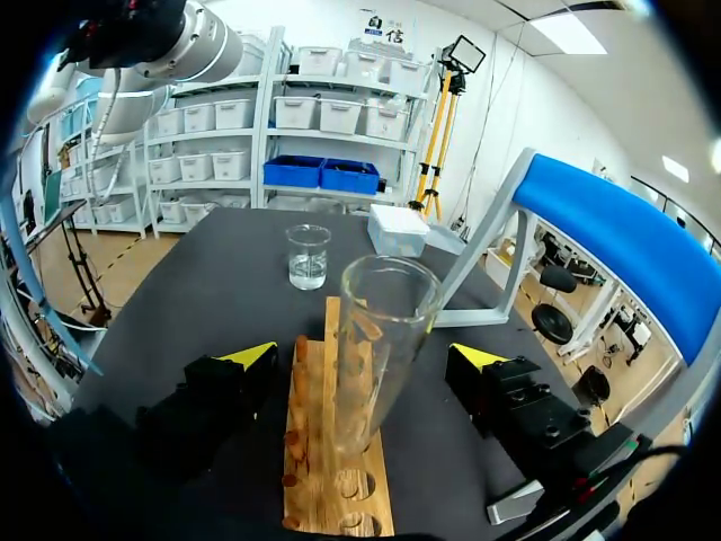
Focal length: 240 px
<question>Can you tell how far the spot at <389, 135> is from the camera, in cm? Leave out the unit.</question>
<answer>149.0</answer>
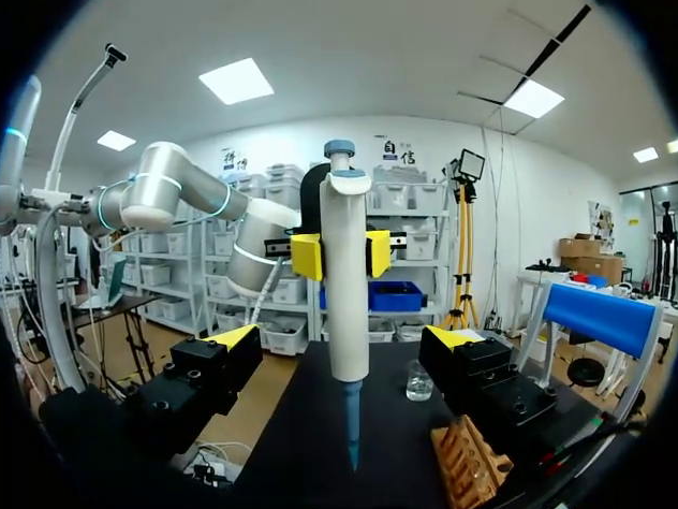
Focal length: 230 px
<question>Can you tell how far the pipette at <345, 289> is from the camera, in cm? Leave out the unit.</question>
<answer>12.2</answer>
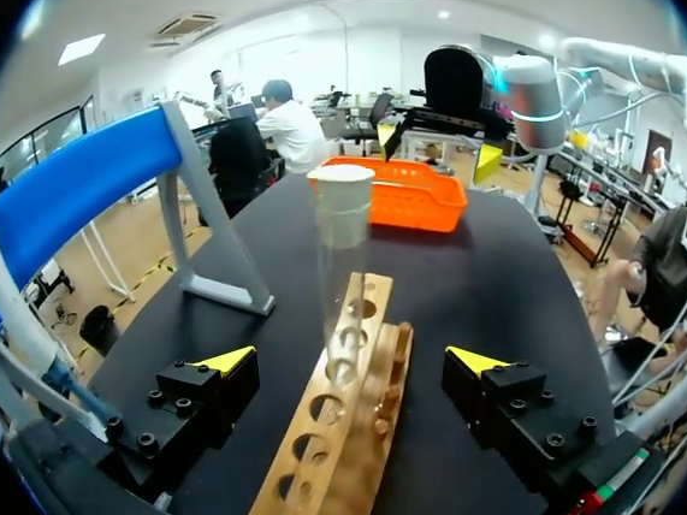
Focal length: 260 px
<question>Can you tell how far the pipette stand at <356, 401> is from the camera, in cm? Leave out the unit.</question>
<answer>14.4</answer>
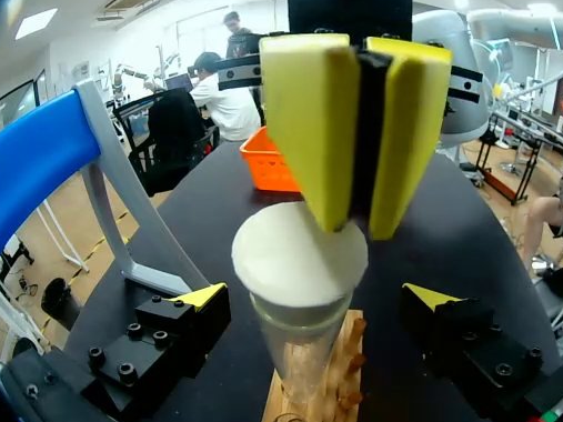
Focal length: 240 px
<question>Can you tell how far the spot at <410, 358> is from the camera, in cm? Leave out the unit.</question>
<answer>18.5</answer>
